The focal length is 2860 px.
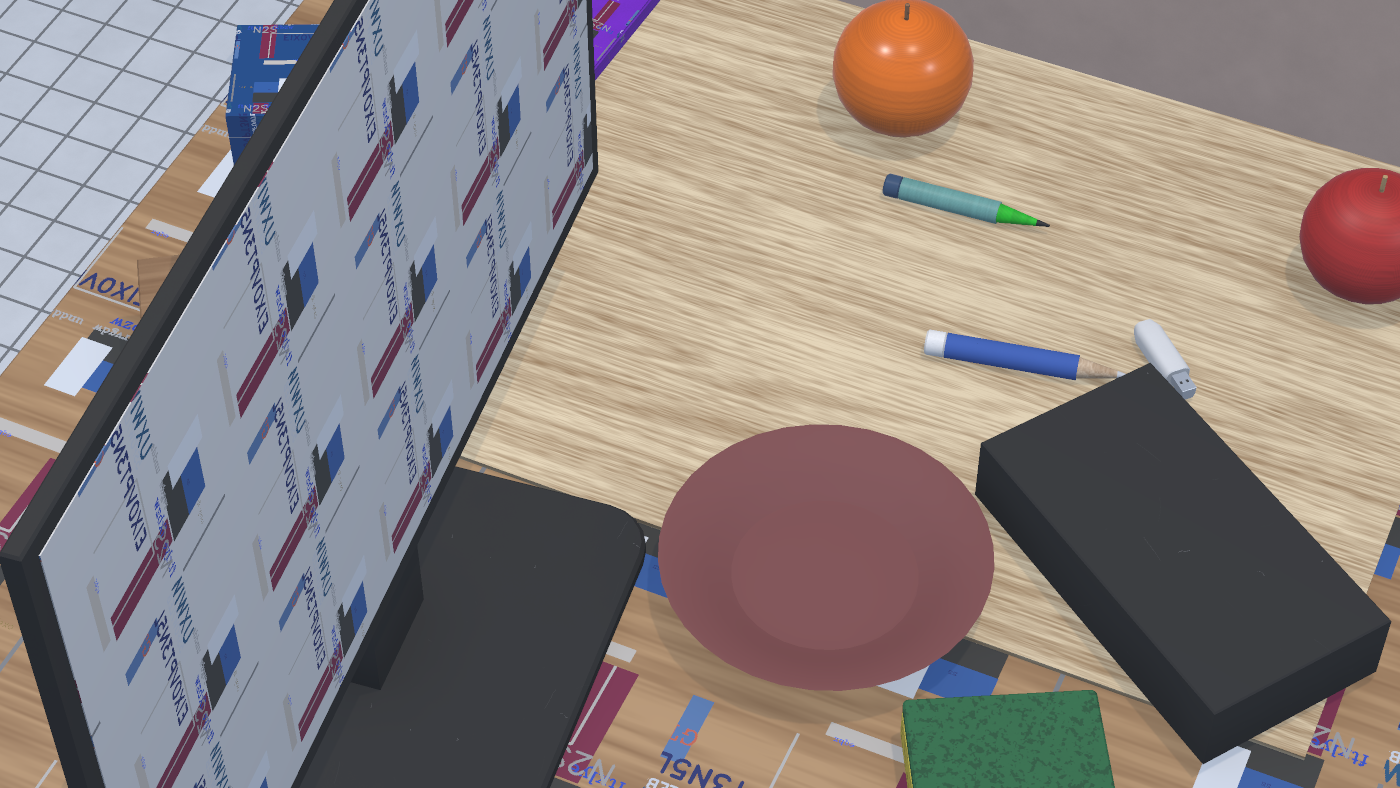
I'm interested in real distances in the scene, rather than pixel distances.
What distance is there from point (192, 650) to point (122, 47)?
6.083ft

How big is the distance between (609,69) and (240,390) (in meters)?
0.62

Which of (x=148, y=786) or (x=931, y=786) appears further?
(x=931, y=786)

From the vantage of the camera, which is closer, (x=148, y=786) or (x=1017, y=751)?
(x=148, y=786)

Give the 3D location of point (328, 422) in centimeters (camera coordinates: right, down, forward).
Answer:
(-14.7, 1.1, 113.2)

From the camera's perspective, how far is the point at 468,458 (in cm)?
142.3

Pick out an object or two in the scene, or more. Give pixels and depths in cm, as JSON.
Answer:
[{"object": "plug", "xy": [1164, 356], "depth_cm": 145.1}]

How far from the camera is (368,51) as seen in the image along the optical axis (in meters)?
1.08

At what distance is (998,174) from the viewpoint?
1554mm

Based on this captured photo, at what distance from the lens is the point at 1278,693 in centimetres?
129.5

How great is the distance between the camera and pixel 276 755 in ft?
3.83

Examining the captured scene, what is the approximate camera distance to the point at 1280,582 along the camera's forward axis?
1321 mm

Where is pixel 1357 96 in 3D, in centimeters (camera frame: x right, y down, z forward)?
(43.4, -19.6, 189.0)

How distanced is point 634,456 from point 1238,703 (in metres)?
0.33

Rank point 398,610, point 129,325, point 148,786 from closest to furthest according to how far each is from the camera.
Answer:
point 148,786 → point 398,610 → point 129,325

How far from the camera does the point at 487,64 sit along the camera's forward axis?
122.4 centimetres

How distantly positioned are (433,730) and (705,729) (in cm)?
12.5

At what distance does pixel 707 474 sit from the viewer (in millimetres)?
1391
